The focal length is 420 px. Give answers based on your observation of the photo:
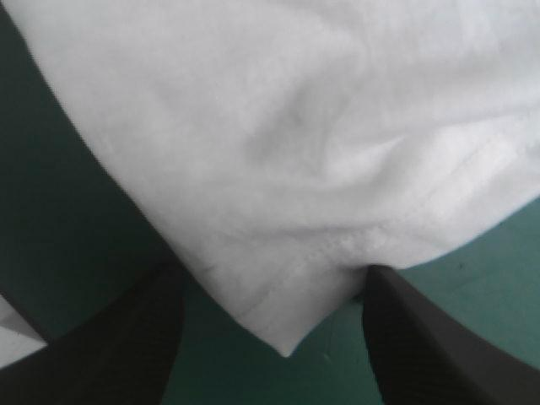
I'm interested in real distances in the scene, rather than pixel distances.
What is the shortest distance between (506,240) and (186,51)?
105 millimetres

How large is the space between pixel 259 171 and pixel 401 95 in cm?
4.2

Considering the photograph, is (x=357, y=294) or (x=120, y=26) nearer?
(x=120, y=26)

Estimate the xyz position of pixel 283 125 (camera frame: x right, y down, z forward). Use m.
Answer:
(0.004, -0.015, 0.111)

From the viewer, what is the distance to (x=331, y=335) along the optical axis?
132 mm

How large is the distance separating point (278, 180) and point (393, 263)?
4.2cm

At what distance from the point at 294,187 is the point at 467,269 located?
0.06 metres

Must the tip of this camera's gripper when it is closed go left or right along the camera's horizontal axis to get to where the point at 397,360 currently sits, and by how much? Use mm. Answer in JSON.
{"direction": "right", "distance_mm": 28}

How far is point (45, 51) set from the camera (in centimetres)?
10.4

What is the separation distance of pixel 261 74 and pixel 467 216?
6.9 centimetres

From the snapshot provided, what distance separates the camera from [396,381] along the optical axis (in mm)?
97

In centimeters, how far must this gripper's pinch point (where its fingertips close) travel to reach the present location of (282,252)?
1.3

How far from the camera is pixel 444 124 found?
11.0 cm

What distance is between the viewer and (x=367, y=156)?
0.368ft

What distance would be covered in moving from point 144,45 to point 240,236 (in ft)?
0.18

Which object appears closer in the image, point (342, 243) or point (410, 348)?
point (410, 348)

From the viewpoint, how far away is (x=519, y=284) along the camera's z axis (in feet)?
0.42

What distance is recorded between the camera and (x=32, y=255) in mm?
124

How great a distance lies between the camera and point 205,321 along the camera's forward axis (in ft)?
0.43

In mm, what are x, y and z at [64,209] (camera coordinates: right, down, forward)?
(-58, 8, 120)

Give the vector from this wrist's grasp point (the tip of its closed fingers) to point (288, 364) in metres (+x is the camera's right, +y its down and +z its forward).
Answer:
(0.005, 0.026, 0.013)

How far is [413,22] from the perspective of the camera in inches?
4.14

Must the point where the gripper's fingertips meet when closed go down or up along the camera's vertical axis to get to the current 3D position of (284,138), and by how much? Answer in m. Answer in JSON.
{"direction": "up", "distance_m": 0.044}

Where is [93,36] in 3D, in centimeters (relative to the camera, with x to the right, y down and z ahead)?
(-4.3, -3.6, 10.4)
